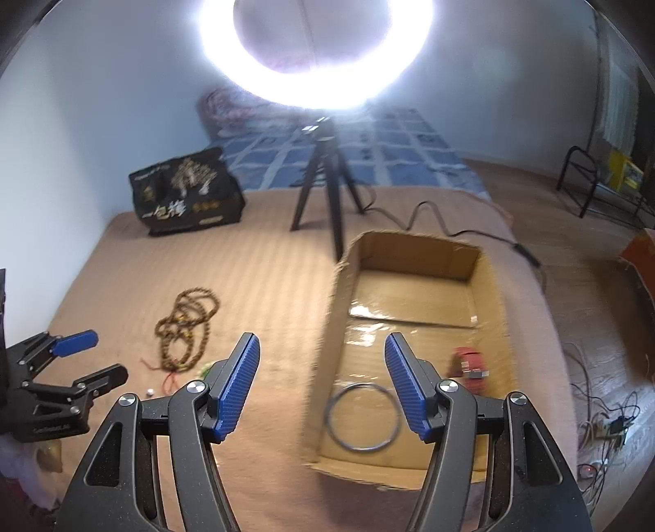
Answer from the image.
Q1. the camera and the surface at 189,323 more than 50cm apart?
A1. No

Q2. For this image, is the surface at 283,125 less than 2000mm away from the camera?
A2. Yes

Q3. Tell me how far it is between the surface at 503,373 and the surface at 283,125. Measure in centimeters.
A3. 111.0cm

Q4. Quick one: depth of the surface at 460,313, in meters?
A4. 0.273m

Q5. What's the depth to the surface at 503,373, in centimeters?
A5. 17.6cm

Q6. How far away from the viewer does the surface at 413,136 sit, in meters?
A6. 0.783m

